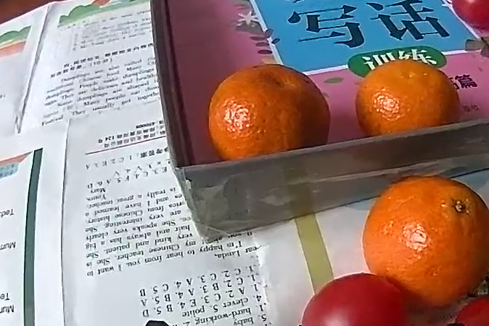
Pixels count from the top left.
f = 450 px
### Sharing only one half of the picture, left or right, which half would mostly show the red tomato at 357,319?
Right

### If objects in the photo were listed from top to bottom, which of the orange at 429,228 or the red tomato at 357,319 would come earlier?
The orange

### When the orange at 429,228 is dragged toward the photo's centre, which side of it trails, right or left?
Right

